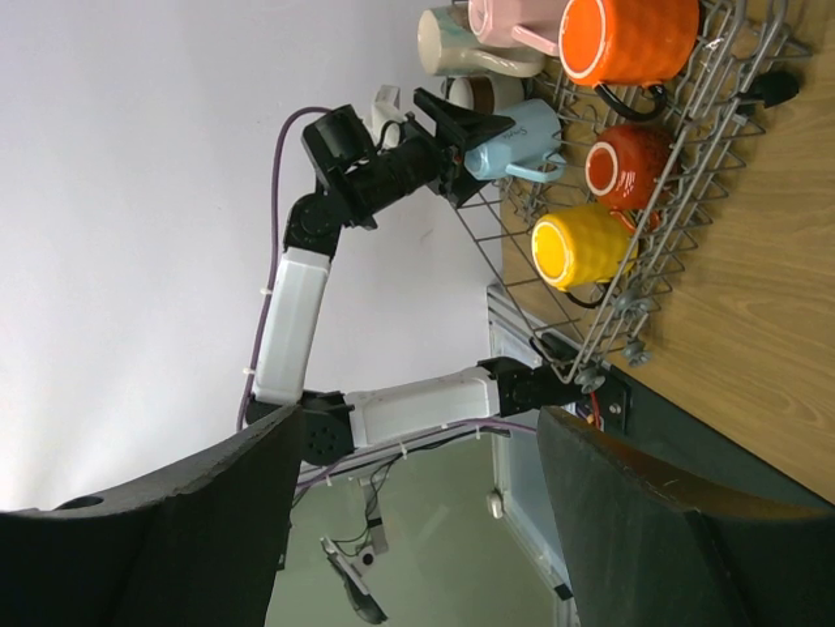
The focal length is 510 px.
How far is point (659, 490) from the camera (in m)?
0.08
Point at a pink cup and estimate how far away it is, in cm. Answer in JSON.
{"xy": [500, 22], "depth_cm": 53.2}
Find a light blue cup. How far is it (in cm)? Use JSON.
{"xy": [523, 149], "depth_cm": 63.4}
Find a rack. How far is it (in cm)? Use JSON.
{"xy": [732, 62], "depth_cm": 33.4}
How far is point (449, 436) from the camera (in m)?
1.09
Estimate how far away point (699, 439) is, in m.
0.55
